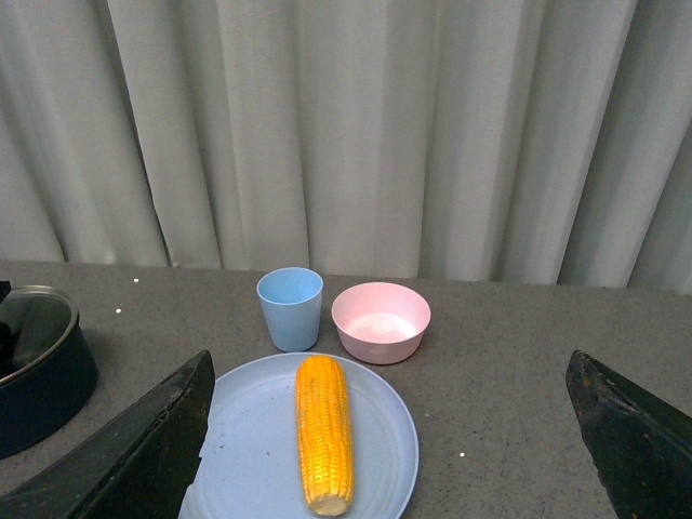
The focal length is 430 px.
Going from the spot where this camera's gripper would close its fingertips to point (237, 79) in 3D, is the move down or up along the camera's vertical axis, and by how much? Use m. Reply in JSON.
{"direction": "up", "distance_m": 0.252}

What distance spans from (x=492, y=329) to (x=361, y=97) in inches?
13.54

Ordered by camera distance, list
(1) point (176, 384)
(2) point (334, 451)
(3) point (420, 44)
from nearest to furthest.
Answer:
1. (1) point (176, 384)
2. (2) point (334, 451)
3. (3) point (420, 44)

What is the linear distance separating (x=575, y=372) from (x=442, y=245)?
585 millimetres

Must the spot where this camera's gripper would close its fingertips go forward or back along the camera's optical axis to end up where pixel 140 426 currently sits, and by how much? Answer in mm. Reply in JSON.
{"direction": "back", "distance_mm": 27}

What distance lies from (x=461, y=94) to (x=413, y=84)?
2.57 inches

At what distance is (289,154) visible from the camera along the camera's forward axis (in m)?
0.584

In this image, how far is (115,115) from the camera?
22.55 inches

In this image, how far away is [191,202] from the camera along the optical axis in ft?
2.066

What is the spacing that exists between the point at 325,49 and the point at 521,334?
0.436 metres

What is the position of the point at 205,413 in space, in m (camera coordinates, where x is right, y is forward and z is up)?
(-0.031, 0.094, -0.033)

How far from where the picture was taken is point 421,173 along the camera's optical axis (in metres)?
0.603

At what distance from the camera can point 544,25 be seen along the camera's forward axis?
0.520 m

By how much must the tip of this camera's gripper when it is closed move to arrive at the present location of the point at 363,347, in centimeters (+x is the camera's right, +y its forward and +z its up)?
(1.2, 39.6, -7.3)

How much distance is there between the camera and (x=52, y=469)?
0.064m

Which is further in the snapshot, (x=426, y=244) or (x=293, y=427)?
(x=426, y=244)

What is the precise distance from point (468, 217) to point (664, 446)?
1.900ft

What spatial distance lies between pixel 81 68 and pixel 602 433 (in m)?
0.654

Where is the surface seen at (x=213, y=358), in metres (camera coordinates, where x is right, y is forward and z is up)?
(-0.162, 0.524, -0.114)

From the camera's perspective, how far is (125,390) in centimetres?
48.1

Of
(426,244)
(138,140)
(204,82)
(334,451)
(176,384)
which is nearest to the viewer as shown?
(176,384)

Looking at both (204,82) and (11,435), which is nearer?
(11,435)

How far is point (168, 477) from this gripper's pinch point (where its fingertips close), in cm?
4.9

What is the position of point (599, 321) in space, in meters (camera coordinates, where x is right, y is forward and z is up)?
(0.345, 0.583, -0.078)

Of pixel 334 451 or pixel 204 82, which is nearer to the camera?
pixel 334 451

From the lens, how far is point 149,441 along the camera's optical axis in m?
0.072

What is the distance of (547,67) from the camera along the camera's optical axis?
1.783ft
